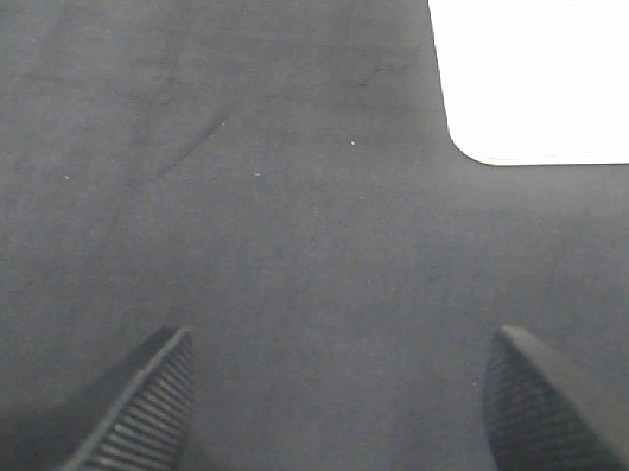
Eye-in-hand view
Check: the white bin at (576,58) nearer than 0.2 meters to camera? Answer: no
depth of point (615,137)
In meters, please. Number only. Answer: 0.403
